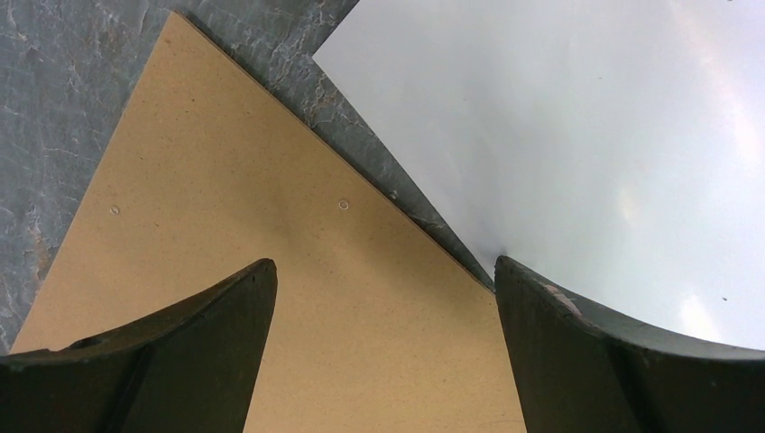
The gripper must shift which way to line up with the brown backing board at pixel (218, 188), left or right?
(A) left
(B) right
(A) left
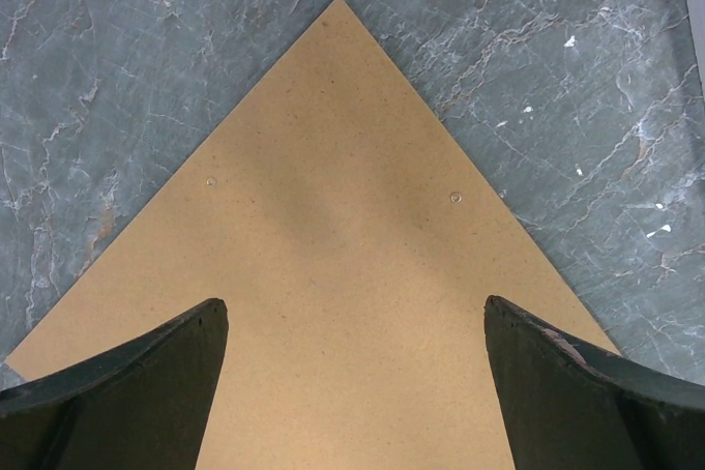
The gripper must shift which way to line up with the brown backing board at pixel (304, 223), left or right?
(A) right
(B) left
(B) left
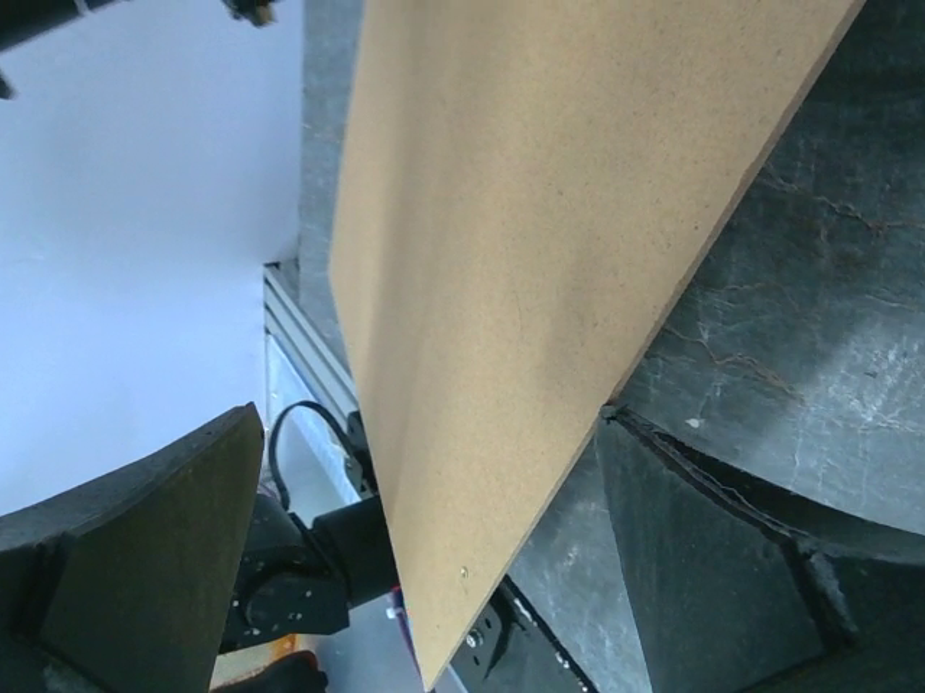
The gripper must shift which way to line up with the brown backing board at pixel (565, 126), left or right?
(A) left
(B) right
(B) right
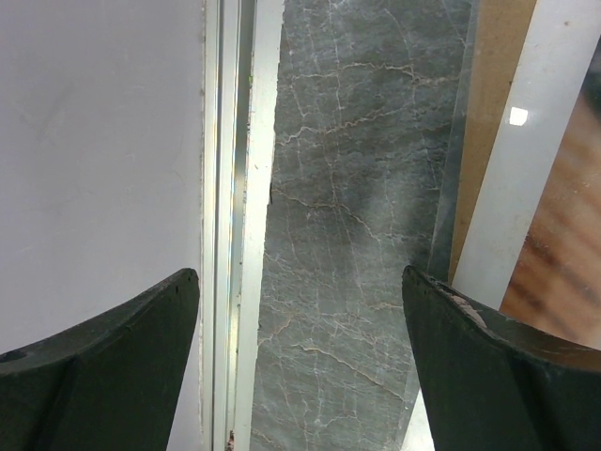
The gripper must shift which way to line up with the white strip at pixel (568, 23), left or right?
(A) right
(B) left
(A) right
